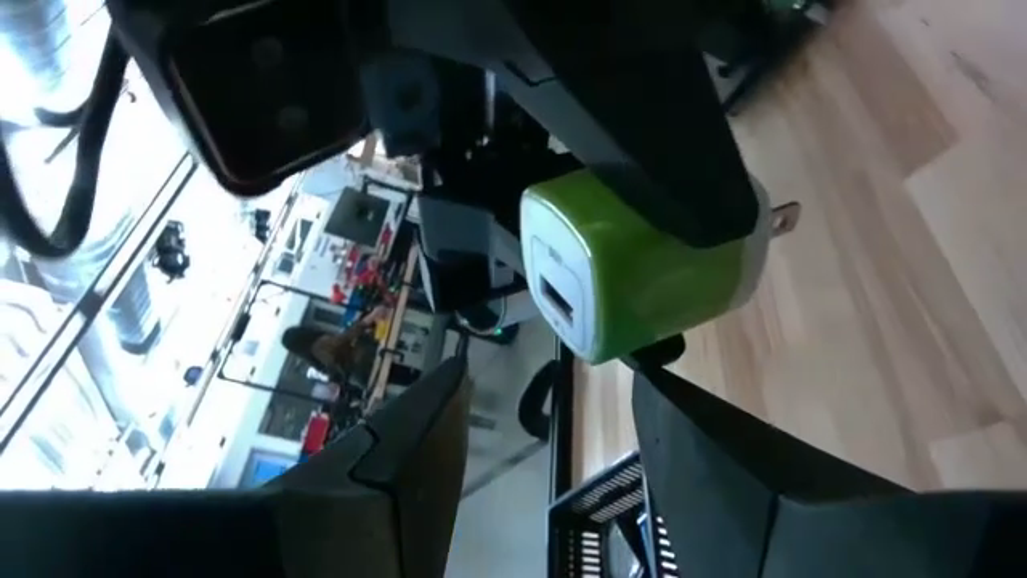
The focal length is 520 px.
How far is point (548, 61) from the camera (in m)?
0.083
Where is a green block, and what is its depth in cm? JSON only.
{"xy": [642, 273], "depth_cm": 8.1}
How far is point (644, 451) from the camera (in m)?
0.096
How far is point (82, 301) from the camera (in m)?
3.116
